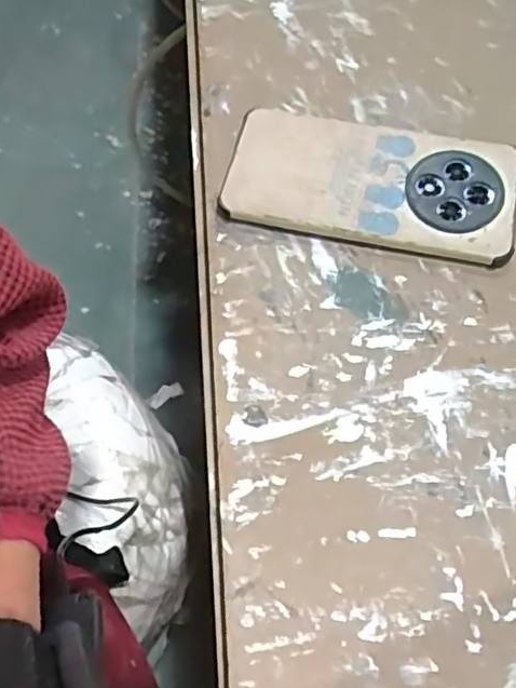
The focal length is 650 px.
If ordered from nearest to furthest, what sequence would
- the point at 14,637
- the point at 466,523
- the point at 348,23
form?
the point at 14,637 → the point at 466,523 → the point at 348,23

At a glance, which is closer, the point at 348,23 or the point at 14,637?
the point at 14,637

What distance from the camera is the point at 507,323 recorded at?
342 millimetres

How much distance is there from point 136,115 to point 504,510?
4.446 ft

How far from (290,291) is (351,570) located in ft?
0.48

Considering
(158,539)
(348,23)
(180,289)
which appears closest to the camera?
(348,23)

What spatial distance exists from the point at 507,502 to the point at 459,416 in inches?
1.82

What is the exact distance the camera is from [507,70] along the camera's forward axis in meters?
0.41

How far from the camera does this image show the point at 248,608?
29.4 cm

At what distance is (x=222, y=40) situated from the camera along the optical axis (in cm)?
43.7

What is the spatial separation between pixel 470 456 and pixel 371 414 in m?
0.05

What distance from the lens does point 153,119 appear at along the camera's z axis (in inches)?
56.66

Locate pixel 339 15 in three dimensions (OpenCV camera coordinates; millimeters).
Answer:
(55, -222, 438)

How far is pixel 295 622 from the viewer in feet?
0.95

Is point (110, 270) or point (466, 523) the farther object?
point (110, 270)

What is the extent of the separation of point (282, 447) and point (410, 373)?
77mm

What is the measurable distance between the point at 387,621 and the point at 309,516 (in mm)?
57

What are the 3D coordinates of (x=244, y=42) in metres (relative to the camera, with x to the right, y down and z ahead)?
(-0.009, -0.200, 0.432)

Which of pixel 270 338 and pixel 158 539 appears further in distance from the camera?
pixel 158 539

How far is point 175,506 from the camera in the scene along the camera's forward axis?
1.730ft

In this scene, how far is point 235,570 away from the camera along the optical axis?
301 millimetres

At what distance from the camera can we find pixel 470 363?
13.11 inches

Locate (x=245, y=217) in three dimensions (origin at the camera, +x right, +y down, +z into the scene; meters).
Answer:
(-0.007, -0.072, 0.371)
